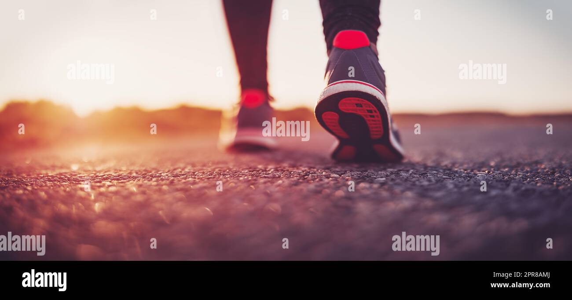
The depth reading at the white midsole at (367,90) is 44.6 cm.
